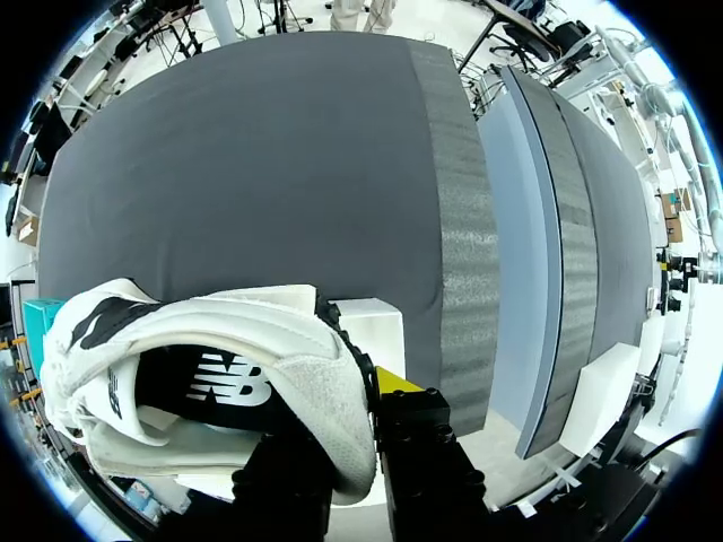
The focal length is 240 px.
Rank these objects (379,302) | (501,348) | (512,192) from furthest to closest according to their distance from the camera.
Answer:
(501,348) → (512,192) → (379,302)

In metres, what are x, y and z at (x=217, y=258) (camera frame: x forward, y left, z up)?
(0.342, 0.234, 0.031)

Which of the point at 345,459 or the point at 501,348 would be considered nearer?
the point at 345,459

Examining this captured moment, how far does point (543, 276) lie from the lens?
0.501 metres

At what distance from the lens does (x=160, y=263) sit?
0.327 meters

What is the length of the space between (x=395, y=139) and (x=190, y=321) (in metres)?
0.425

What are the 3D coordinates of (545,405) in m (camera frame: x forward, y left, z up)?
(0.447, -0.527, -0.367)

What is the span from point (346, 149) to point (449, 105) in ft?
0.876

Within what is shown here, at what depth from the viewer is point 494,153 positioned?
24.64 inches

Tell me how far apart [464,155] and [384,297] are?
322 millimetres

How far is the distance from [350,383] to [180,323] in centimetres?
6.6

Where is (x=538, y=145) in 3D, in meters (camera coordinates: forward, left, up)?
(0.441, -0.491, 0.362)

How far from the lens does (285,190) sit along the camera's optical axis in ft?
1.167

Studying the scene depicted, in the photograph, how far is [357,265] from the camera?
1.212 ft

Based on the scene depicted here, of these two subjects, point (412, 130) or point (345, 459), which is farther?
point (412, 130)

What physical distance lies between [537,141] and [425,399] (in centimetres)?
72.2

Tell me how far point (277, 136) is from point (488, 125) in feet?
2.317

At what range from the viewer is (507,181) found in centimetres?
59.3

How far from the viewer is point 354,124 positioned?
1.207 feet

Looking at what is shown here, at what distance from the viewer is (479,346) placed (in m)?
0.400

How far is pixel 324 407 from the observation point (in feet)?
0.212

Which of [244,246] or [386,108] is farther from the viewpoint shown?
[386,108]

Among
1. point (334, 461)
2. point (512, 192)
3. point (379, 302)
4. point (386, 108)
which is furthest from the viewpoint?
point (512, 192)
